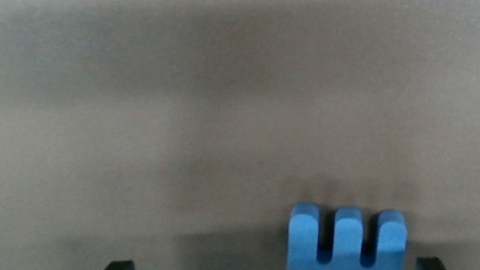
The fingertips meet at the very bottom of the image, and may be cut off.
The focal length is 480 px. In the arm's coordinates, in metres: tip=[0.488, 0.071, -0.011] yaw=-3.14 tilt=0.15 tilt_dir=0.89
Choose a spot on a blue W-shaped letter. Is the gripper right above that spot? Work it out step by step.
Blue W-shaped letter: at (346, 246)
Spot straight below the gripper: (277, 265)
Offset right in the picture ≈ 0.023 m
Offset up in the picture ≈ 0.015 m
Picture right, in the arm's axes = (cos(yaw), sin(yaw)) = (cos(-3.14), sin(-3.14)) = (-1.000, -0.002)
Picture up, in the arm's axes = (-sin(yaw), cos(yaw)) = (0.002, -1.000)
Move = offset right · picture right + offset up · picture up = 0.023 · (-1.000, -0.002) + 0.015 · (0.002, -1.000) = (-0.023, -0.015) m
Goal = tip + move = (0.488, 0.071) + (-0.023, -0.015) = (0.465, 0.056) m
Length of the move = √((-0.023)² + (-0.015)²) = 0.027 m
Lined up (within 0.02 m)? 0.027 ≥ 0.02, so no
